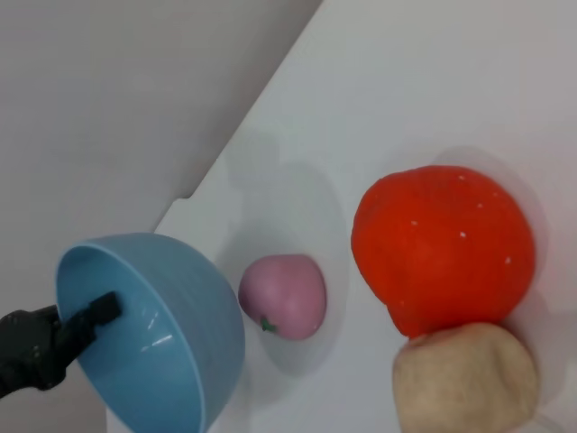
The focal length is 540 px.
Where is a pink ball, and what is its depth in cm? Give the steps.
Location: (282, 295)
Edges: (238, 297), (327, 297)
Size in pixels = 327 − 238 = 89 px
True size ≈ 6.4 cm
Distance from the camera = focal length × true size / size in pixels = 540 × 6.4 / 89 = 38.8 cm
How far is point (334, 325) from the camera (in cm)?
37.1
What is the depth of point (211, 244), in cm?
55.9
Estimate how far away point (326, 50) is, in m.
0.403
